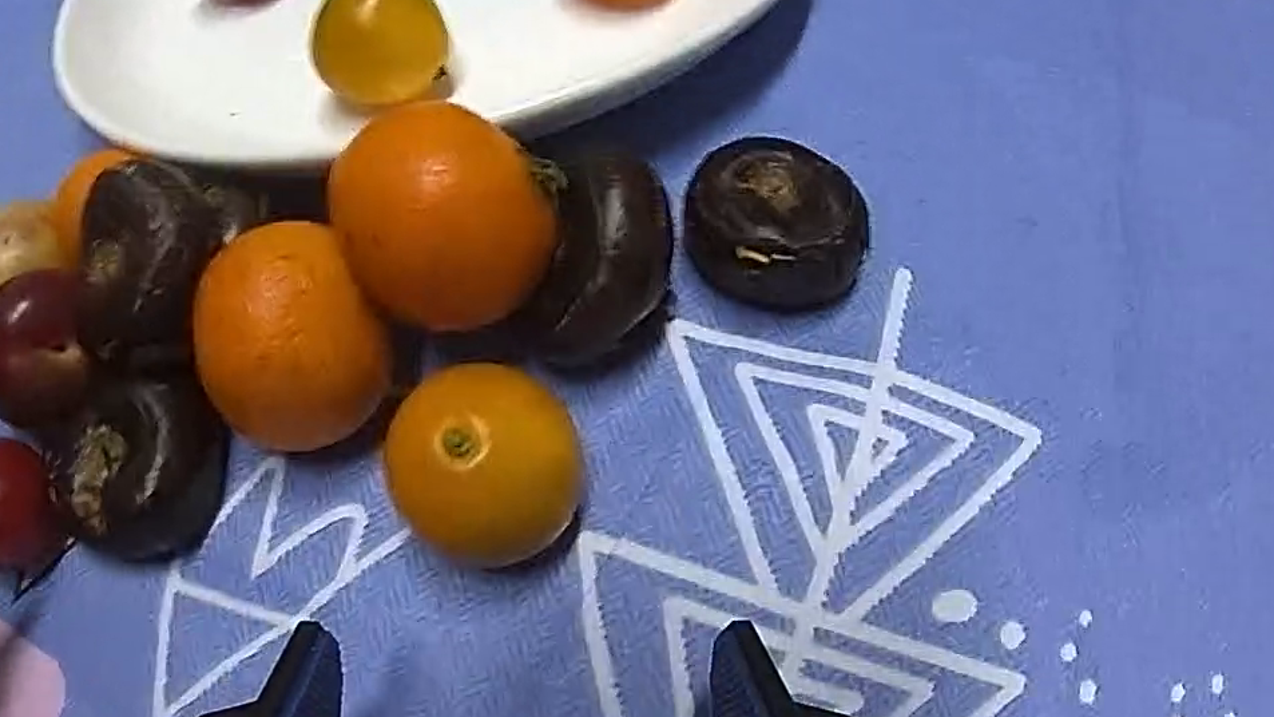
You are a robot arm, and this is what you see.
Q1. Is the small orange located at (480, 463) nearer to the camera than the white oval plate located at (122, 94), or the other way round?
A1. the small orange

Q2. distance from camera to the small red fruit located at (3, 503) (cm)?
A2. 15.6 cm

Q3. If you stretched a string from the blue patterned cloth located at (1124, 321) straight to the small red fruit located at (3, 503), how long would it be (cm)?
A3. 26.1 cm

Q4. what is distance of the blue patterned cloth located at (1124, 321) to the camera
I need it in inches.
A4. 6.1 in

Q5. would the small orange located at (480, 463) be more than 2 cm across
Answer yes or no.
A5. yes

